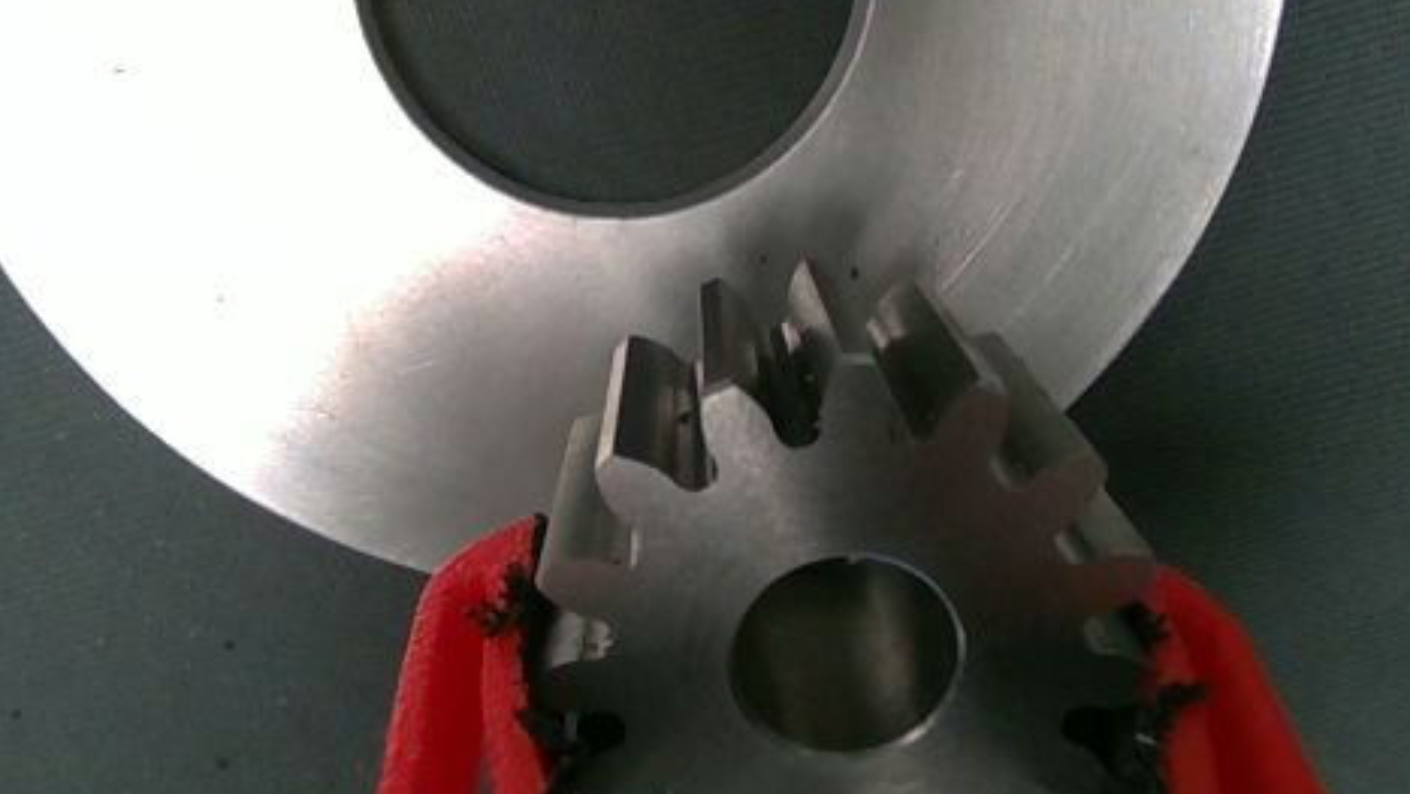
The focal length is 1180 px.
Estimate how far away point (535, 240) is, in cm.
12.0
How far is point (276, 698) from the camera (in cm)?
13.9
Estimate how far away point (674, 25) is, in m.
0.12
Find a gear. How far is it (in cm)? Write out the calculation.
Position in the image: (837, 674)
Opposite edges: (551, 527), (1139, 667)
Span in the image = sqrt((1139 - 551)^2 + (667 - 527)^2) = 604 px
True span ≈ 4.0 cm
Distance = focal length * true span / span in the image = 1180 * 4.0 / 604 = 7.8 cm
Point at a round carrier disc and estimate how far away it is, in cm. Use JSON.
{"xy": [366, 327], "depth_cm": 12.1}
